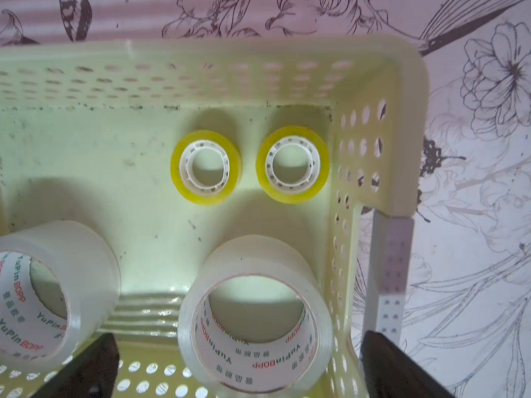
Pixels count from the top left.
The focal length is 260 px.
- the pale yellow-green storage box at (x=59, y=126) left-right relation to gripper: left
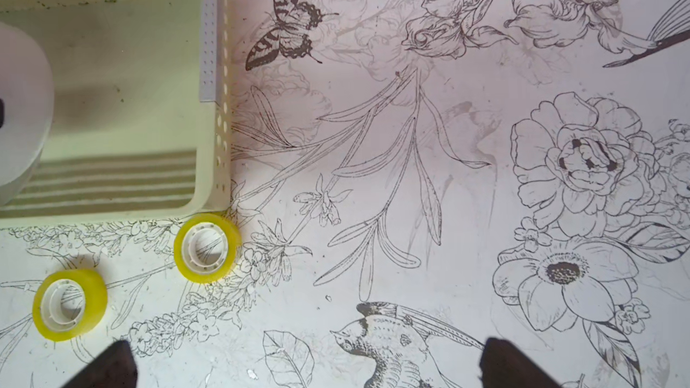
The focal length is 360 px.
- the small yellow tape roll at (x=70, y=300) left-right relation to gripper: left
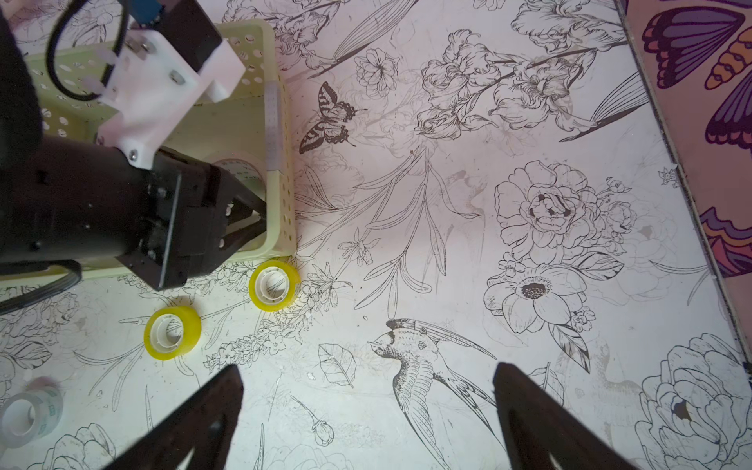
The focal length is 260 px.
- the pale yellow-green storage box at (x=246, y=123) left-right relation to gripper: left
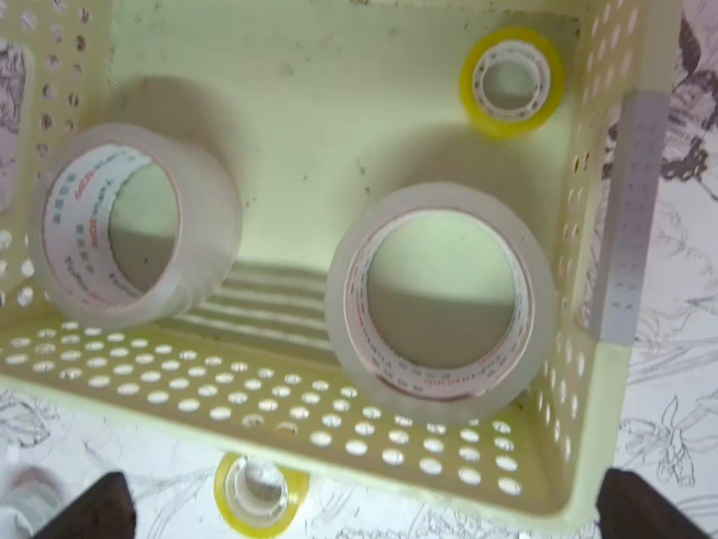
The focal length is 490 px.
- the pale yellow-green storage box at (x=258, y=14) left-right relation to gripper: left
